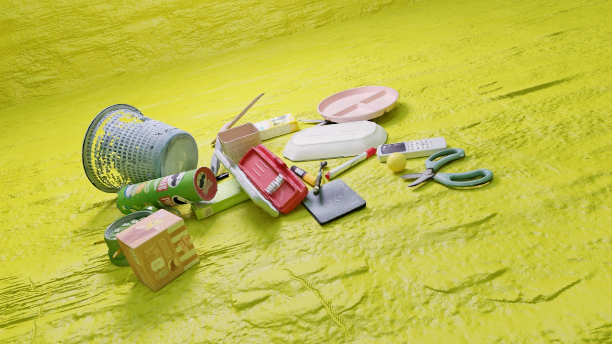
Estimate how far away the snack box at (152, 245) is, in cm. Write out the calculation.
Edge pixels: (143, 218), (176, 277)
Physical size ≈ 11.7 cm
Size in pixels = √((176 - 143)² + (277 - 218)²) = 68 px
Focal length ≈ 440 px
Distance = focal length · physical size / size in pixels = 440 · 11.7 / 68 = 75.7 cm
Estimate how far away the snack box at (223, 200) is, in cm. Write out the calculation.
Edge pixels: (192, 210), (240, 186)
Physical size ≈ 11.6 cm
Size in pixels = √((240 - 192)² + (210 - 186)²) = 54 px
Distance = focal length · physical size / size in pixels = 440 · 11.6 / 54 = 94.5 cm
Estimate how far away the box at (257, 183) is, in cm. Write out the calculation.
Edge pixels: (216, 147), (283, 213)
Physical size ≈ 19.1 cm
Size in pixels = √((283 - 216)² + (213 - 147)²) = 94 px
Distance = focal length · physical size / size in pixels = 440 · 19.1 / 94 = 89.4 cm
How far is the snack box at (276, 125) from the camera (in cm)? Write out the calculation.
Edge pixels: (259, 132), (297, 121)
Physical size ≈ 11.5 cm
Size in pixels = √((297 - 259)² + (132 - 121)²) = 40 px
Distance = focal length · physical size / size in pixels = 440 · 11.5 / 40 = 126.5 cm
